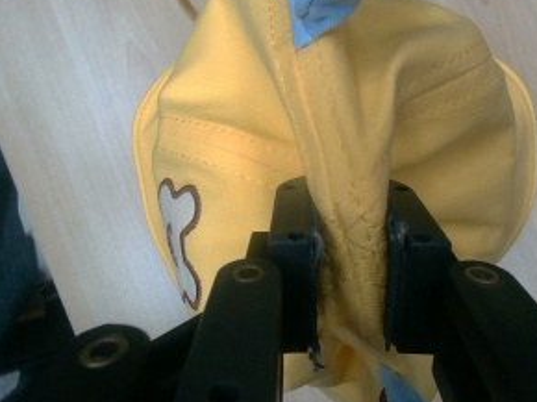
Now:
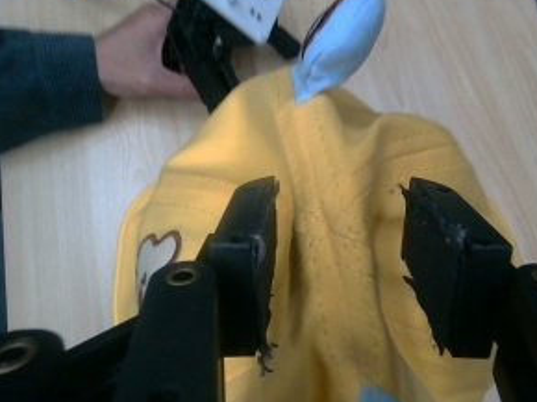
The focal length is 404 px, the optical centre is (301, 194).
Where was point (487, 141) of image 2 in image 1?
out of view
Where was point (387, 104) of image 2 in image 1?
out of view
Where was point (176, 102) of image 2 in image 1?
out of view
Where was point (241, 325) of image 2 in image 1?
on the gripper
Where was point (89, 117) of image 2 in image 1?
out of view
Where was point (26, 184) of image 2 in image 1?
out of view
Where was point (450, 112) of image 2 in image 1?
out of view
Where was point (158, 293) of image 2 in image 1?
on the gripper
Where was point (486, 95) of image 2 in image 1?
out of view
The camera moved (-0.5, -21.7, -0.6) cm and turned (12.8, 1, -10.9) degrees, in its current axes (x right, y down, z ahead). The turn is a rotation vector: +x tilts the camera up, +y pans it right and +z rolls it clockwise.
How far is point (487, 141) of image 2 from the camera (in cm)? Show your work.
Same point in image 1: out of view, so can't triangulate
Depth ≈ 42.5 cm
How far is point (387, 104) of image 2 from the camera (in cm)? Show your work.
Same point in image 1: out of view, so can't triangulate
Depth ≈ 42.7 cm
